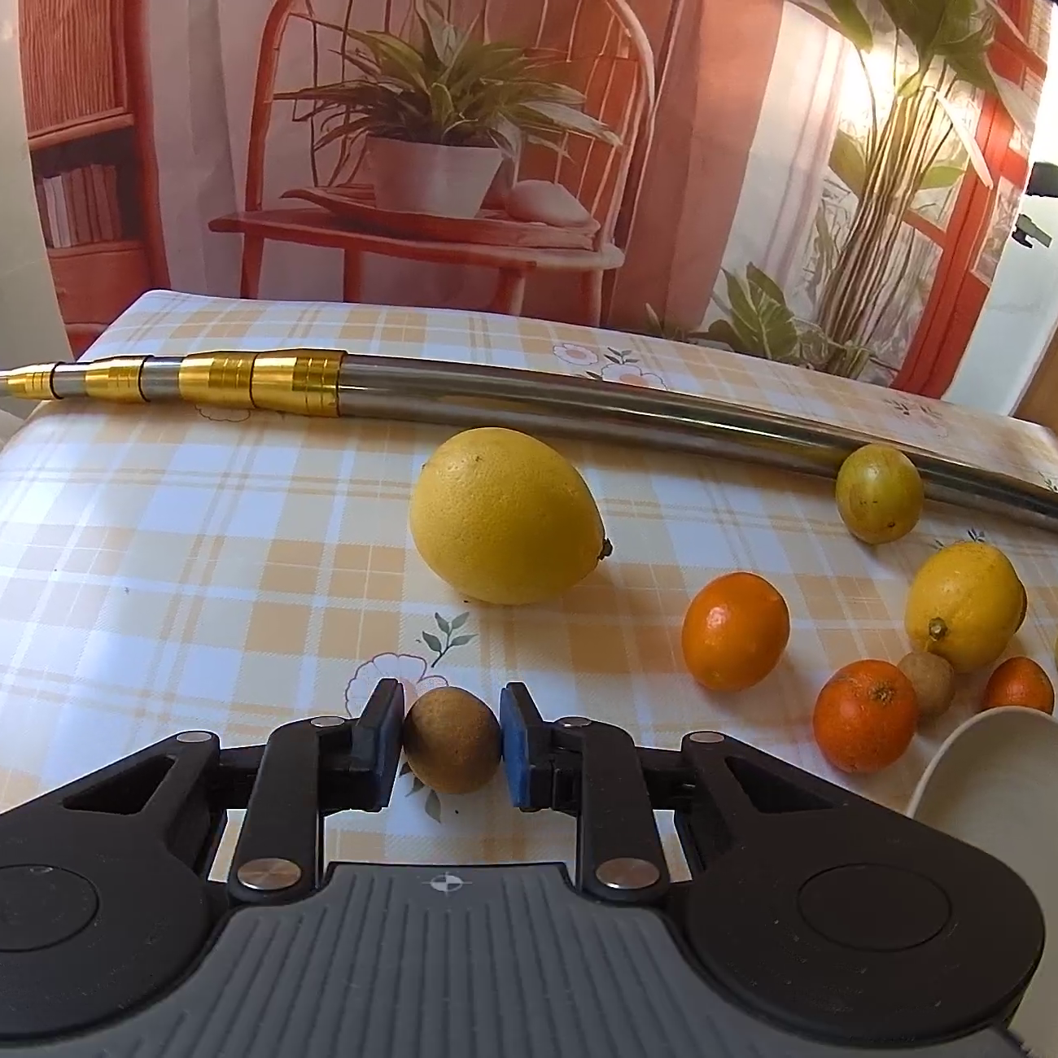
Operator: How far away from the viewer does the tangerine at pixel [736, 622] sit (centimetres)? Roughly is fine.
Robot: 17
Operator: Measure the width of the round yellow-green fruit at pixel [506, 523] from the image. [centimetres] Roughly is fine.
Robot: 6
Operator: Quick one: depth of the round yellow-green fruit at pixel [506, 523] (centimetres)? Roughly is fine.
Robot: 18
